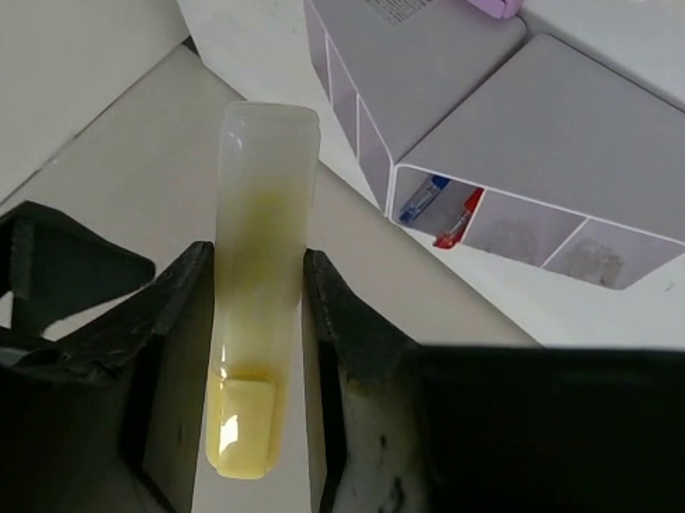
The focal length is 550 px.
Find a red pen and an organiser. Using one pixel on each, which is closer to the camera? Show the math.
Red pen: at (451, 238), depth: about 38.5 cm
Organiser: at (604, 182), depth: about 29.8 cm
Compare the depths: 29.8 < 38.5
Answer: organiser
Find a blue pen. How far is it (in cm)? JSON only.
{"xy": [426, 194], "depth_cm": 38.8}
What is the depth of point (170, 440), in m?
0.087
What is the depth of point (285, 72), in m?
0.730
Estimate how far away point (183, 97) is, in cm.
97.8
